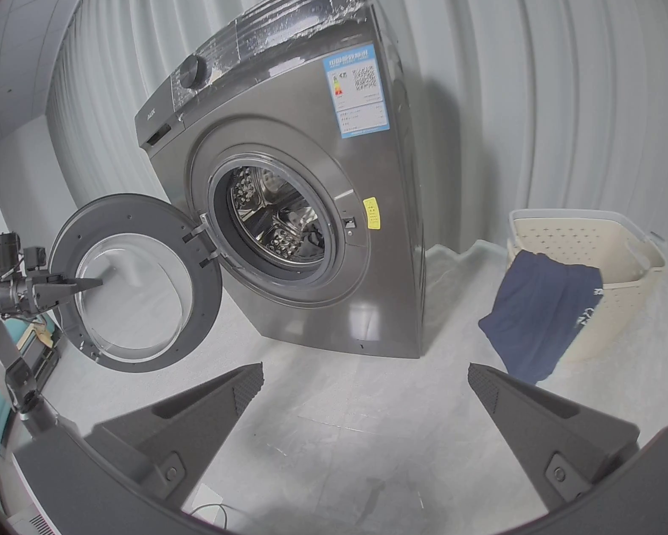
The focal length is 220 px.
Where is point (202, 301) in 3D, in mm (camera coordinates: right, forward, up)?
(-356, 552, -95)

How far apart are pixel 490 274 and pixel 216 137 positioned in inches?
38.18

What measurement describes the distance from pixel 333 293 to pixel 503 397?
0.451 metres

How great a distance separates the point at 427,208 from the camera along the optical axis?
2.710ft

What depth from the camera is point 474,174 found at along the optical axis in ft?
2.202

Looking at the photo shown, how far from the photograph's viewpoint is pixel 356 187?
12.57 inches

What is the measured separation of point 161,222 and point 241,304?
1.200ft

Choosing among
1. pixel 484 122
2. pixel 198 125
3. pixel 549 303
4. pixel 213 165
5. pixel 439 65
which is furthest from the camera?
pixel 484 122

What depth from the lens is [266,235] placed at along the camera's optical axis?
0.780m

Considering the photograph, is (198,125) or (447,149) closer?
(198,125)

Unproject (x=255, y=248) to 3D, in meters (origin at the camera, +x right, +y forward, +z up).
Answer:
(-0.220, 0.602, 0.052)

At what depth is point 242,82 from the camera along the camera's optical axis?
258mm

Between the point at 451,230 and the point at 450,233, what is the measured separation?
0.020 meters

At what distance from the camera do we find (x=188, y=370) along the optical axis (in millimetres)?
819

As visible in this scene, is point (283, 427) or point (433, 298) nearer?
point (283, 427)

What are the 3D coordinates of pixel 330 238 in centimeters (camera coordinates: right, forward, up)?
(-0.7, 40.5, 5.4)

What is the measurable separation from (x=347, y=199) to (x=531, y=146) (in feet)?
2.473

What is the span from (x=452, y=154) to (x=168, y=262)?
91.8cm

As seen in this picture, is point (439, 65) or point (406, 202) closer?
point (406, 202)

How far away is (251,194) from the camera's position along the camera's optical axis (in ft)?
2.416

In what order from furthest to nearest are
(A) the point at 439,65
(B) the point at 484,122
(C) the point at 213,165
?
(B) the point at 484,122 > (A) the point at 439,65 > (C) the point at 213,165

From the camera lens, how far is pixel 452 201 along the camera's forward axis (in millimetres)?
753

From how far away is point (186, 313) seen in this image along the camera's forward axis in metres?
0.532
